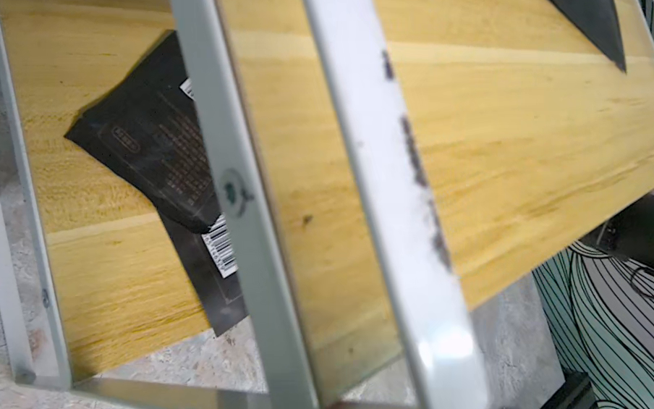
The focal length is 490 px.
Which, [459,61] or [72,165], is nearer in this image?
[459,61]

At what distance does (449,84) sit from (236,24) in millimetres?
61

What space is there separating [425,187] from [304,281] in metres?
0.027

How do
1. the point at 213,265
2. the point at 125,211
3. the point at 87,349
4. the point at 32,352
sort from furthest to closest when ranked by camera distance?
the point at 32,352 → the point at 213,265 → the point at 125,211 → the point at 87,349

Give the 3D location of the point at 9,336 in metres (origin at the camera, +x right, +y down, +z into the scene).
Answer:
(-0.206, 0.078, 0.336)

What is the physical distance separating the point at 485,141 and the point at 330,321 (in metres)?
0.070

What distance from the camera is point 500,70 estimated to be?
0.142 meters

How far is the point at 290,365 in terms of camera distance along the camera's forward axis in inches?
3.14

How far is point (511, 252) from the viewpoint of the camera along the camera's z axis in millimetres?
123

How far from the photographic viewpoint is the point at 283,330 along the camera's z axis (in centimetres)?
8.0

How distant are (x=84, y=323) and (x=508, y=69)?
19.4 cm

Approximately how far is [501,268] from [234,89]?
0.251 ft

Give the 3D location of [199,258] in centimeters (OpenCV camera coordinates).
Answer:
(-6.4, 2.5, 25.4)

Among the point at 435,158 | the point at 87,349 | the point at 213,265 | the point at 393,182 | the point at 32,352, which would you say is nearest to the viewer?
the point at 393,182

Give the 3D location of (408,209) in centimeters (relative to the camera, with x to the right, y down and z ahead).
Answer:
(1.1, 0.0, 6.2)

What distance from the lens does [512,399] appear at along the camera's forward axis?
2.184 ft

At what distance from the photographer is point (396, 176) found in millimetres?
62

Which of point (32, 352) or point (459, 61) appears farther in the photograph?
point (32, 352)

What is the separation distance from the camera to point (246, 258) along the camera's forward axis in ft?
0.273

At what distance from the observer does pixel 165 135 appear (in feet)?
0.818

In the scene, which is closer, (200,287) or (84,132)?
(84,132)

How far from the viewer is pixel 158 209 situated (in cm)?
24.2
